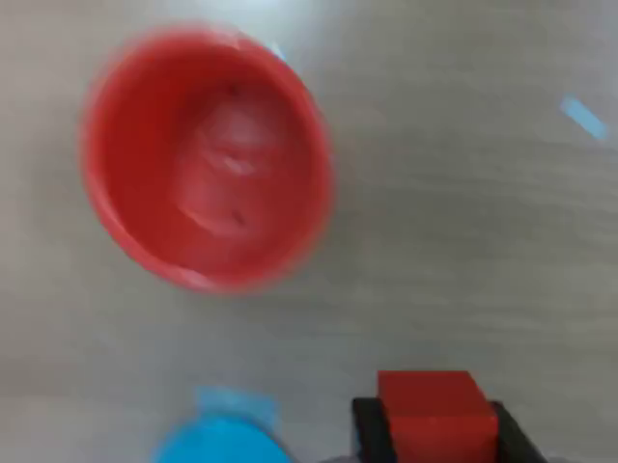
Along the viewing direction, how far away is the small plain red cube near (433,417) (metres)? 0.136 m or so.
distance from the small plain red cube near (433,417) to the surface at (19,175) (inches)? Just about 10.1 in.
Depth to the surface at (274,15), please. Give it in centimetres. Depth: 28.4 cm.
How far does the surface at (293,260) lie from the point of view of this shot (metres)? Around 0.232 m.
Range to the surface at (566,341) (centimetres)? Approximately 30.3 cm.
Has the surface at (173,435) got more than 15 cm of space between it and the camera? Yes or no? yes
